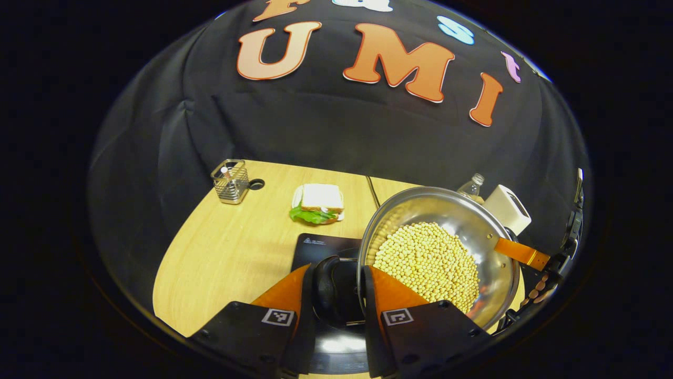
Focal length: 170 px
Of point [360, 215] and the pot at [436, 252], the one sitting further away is point [360, 215].
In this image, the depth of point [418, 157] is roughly 598 millimetres.
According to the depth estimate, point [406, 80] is 394 millimetres from the camera.
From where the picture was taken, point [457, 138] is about 521 millimetres away.
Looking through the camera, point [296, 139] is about 587 millimetres away.
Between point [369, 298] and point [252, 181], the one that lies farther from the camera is point [252, 181].
